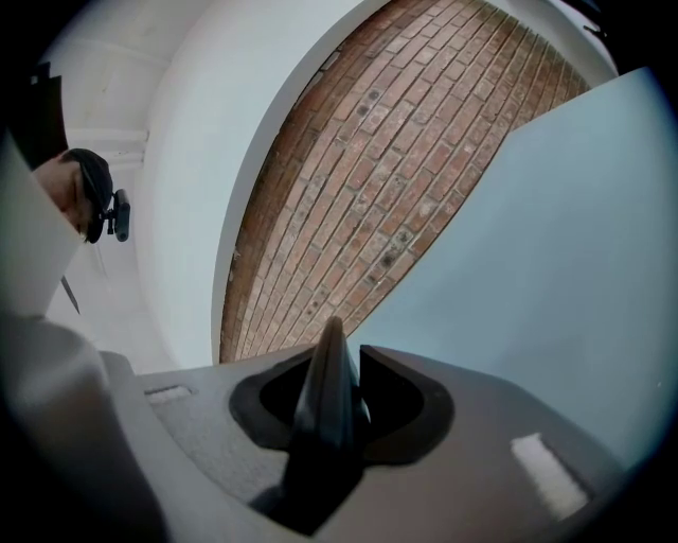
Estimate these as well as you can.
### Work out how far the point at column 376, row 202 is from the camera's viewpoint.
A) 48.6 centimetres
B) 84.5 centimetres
A

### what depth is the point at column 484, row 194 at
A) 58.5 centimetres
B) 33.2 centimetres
B

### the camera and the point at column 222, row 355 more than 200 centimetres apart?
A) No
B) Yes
A

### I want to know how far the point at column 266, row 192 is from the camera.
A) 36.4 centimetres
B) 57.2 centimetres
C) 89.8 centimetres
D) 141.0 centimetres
B

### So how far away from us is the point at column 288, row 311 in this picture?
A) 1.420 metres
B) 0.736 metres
B

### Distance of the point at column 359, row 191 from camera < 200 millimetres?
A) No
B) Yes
A

